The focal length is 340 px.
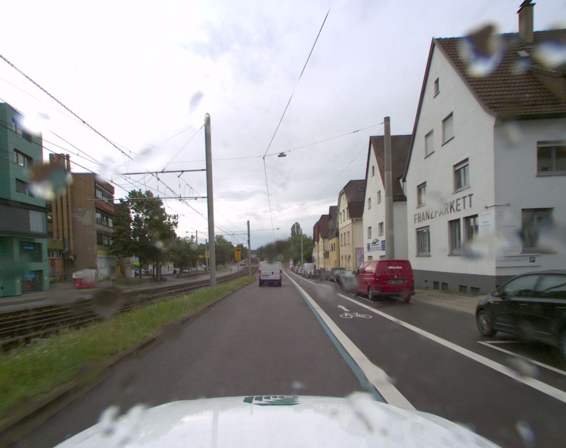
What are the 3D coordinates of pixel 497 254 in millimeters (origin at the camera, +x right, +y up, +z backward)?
(8953, -1325, -14533)

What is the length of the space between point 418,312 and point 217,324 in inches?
261

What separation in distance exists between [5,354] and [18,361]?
1.74ft

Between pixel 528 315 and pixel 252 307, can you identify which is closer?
pixel 528 315

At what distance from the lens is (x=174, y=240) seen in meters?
55.1

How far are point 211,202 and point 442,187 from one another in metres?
13.2

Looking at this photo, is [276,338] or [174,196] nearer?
[276,338]

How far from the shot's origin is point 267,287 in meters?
27.0

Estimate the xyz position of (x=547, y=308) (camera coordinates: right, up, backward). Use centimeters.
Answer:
(445, -143, -578)

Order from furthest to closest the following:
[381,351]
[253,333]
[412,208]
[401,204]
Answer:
1. [401,204]
2. [412,208]
3. [253,333]
4. [381,351]

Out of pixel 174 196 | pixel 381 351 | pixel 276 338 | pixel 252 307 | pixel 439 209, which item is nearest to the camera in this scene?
pixel 381 351

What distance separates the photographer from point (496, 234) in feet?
48.1

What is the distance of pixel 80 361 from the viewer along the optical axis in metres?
4.67

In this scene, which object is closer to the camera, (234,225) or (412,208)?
(412,208)

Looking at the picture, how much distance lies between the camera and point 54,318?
10.7 m

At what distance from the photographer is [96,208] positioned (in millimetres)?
48945

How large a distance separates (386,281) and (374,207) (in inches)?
758

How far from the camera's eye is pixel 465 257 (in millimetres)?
16972

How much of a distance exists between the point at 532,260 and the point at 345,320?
9.92 metres

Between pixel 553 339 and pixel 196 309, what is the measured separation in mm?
9529

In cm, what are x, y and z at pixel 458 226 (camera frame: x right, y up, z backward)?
(905, -19, -1801)

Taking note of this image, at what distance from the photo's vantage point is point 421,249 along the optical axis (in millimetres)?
23446

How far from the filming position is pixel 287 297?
17611 mm
